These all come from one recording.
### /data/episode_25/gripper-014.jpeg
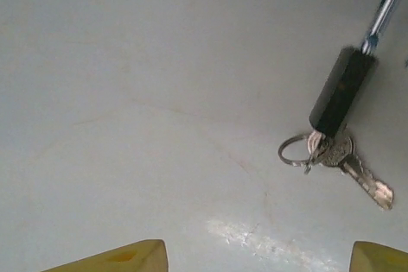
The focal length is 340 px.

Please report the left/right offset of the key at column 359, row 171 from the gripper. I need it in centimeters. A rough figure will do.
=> 4 cm right
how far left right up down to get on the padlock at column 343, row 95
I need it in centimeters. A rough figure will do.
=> 3 cm right, 3 cm up
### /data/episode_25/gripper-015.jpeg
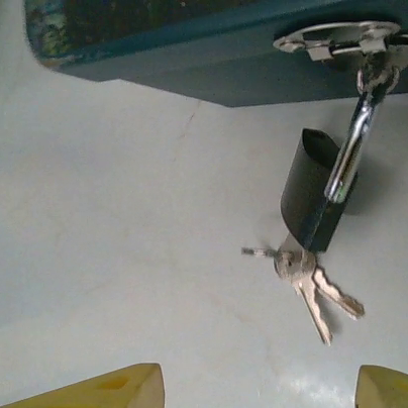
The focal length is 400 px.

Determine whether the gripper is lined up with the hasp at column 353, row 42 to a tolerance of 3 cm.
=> no
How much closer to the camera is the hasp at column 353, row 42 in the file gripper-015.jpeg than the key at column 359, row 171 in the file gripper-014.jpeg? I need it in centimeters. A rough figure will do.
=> 7 cm
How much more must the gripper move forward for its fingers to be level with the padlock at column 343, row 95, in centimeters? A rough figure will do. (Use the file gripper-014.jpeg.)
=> 4 cm
